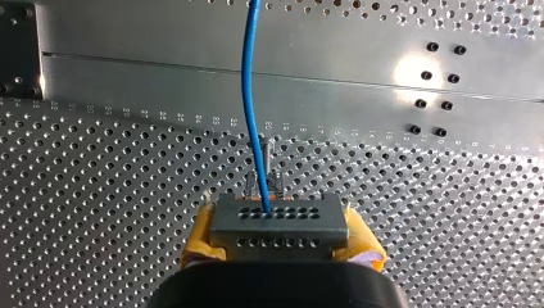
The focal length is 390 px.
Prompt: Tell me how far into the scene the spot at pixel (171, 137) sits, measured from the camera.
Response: 44 centimetres

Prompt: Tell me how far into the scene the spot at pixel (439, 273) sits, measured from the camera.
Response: 50 centimetres

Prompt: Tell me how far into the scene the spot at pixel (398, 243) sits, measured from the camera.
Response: 49 centimetres

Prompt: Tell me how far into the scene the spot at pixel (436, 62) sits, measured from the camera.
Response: 42 centimetres

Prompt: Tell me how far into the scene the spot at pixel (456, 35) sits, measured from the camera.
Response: 41 centimetres

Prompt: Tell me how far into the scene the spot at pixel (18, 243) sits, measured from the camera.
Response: 48 centimetres

